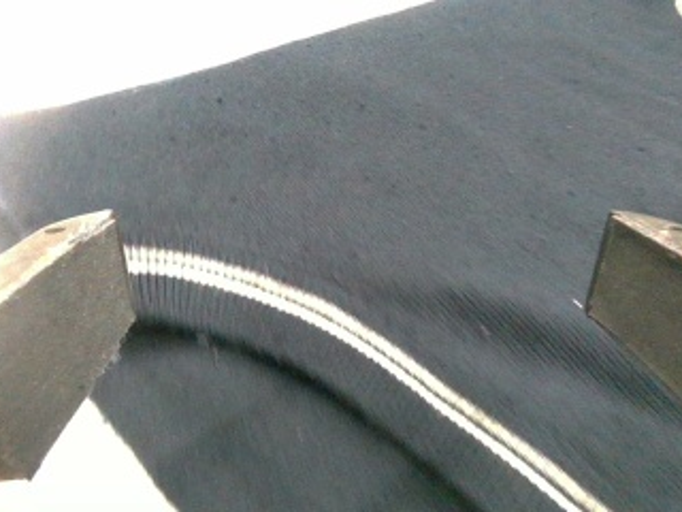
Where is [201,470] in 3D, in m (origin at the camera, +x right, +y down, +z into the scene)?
(-0.034, 0.052, 0.112)

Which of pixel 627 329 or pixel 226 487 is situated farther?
pixel 226 487

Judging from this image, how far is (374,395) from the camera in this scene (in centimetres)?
12.6

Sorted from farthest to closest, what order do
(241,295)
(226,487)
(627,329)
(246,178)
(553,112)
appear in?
1. (553,112)
2. (246,178)
3. (241,295)
4. (226,487)
5. (627,329)

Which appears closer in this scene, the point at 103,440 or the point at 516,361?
the point at 103,440

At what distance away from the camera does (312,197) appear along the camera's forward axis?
181 mm

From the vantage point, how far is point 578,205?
200mm

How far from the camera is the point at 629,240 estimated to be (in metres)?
0.065

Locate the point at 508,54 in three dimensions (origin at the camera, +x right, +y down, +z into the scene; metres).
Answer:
(0.106, -0.128, 0.293)

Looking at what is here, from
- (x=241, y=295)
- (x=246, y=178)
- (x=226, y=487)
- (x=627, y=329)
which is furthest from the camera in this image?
(x=246, y=178)

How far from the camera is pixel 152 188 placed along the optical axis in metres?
0.173

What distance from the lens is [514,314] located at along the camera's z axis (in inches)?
6.18

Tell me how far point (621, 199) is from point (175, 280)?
190mm

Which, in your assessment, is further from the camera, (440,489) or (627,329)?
(440,489)

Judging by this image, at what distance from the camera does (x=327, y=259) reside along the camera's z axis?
0.530 ft

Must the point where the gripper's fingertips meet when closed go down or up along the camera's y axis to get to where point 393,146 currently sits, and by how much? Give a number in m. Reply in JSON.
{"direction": "up", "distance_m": 0.045}

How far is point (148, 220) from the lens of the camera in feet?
0.533

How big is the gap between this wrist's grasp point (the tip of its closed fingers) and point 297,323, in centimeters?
4.0

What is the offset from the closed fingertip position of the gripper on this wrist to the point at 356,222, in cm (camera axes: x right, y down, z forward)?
(0.2, -0.8, 6.7)

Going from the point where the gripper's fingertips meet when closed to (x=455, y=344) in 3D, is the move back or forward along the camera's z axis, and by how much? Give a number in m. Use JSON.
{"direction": "forward", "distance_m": 0.038}

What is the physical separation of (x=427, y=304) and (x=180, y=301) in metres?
0.078

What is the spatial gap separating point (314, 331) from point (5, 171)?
12.8 centimetres

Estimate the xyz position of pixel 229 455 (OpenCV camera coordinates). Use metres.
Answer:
(-0.028, 0.050, 0.115)

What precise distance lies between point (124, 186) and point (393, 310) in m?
0.109

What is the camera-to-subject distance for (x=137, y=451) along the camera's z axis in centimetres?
11.3

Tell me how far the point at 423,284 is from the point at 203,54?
175 millimetres

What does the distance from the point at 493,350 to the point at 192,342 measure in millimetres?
92
